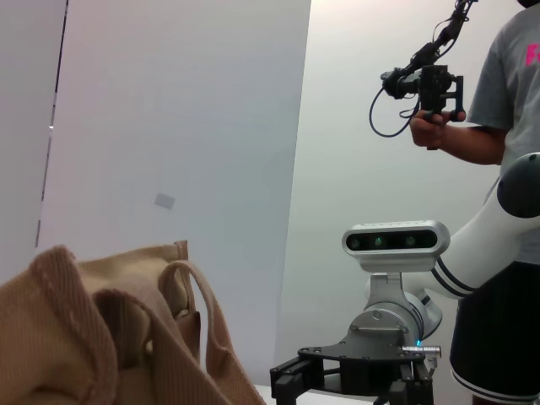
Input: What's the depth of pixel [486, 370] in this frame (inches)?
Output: 38.0 in
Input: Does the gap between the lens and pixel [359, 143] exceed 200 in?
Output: No
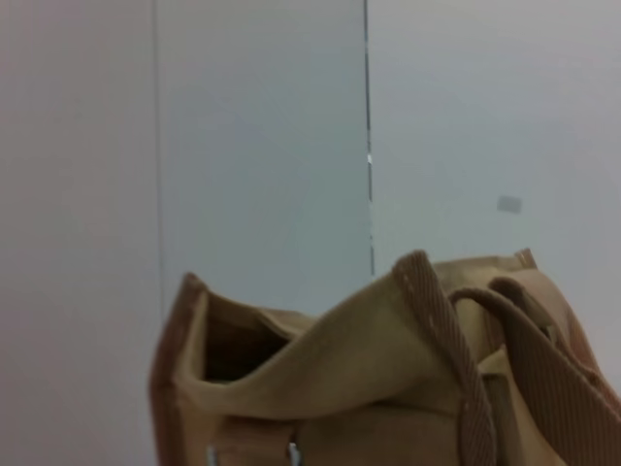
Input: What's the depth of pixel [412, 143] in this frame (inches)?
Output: 35.9 in
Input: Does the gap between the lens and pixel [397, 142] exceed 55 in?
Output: No
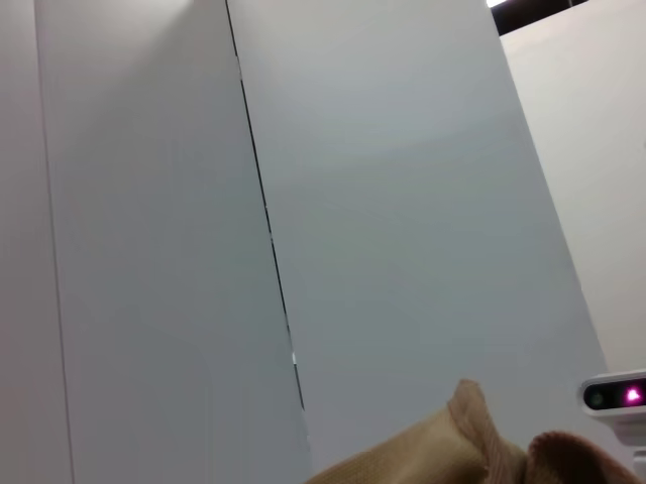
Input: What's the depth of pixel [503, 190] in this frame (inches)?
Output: 33.8 in
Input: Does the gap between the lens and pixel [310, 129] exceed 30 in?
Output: Yes
